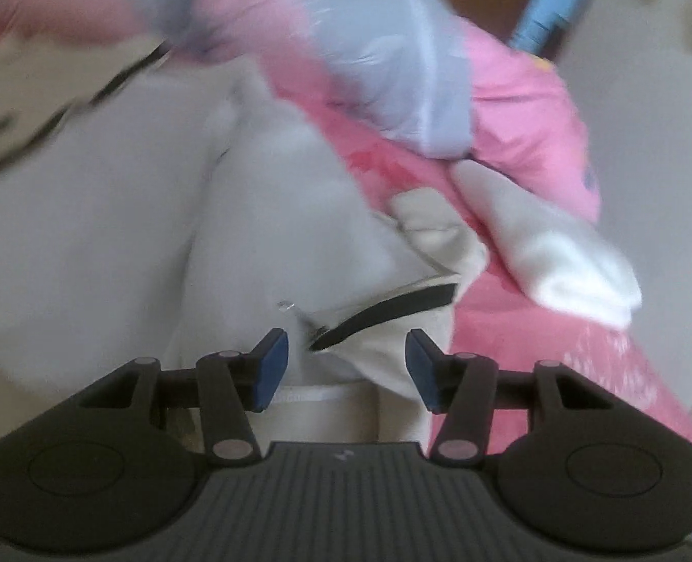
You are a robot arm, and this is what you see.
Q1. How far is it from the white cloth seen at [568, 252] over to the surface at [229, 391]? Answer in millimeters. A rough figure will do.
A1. 402 mm

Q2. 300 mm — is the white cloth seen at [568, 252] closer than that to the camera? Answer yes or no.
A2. No

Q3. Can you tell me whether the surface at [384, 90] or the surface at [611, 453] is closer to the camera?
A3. The surface at [611, 453]

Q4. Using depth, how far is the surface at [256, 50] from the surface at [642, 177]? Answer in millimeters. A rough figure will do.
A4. 1386 mm

